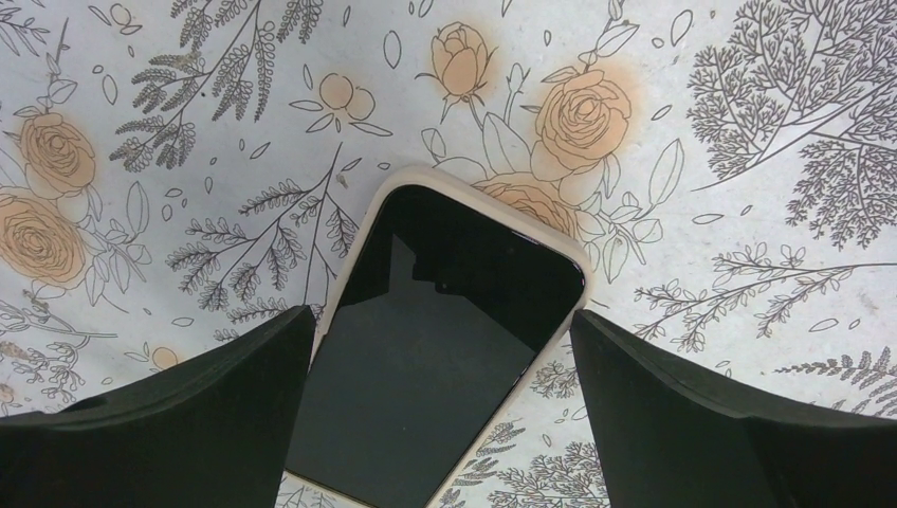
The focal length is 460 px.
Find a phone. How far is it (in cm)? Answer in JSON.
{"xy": [462, 286], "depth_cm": 14.8}
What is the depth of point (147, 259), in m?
0.171
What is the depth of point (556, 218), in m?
0.147
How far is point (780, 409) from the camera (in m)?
0.071
